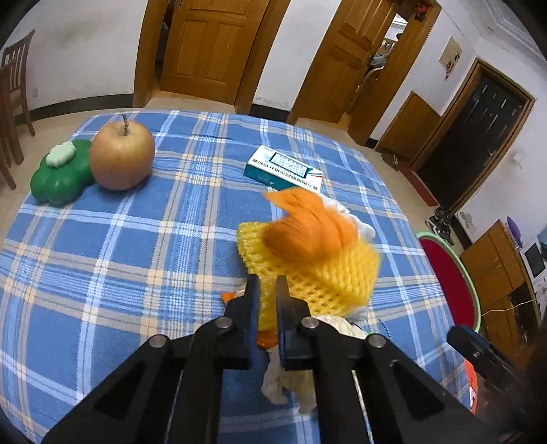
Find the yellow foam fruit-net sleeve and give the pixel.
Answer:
(317, 274)

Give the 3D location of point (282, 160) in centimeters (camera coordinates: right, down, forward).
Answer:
(1.1, -7.6, 25.8)

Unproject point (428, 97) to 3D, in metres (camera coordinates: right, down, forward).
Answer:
(1.781, -1.443, 1.676)

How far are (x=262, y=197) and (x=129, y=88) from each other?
176.2 cm

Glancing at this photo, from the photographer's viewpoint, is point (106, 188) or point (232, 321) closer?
point (232, 321)

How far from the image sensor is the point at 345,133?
7.424ft

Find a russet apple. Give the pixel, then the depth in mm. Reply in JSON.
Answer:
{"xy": [121, 158], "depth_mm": 142}

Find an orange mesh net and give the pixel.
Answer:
(307, 232)

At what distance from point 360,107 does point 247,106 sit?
1.358m

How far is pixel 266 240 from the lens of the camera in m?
0.143

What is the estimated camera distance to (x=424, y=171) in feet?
7.840

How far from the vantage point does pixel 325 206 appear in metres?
0.147

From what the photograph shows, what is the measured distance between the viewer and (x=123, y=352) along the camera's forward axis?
0.094m

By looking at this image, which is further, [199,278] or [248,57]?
[248,57]

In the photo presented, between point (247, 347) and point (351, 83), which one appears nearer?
point (247, 347)

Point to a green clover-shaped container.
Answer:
(61, 179)

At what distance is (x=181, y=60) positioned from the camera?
1387 mm

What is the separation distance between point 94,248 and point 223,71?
6.325 ft

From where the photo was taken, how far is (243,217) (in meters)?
0.204

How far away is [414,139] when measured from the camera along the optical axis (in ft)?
7.085
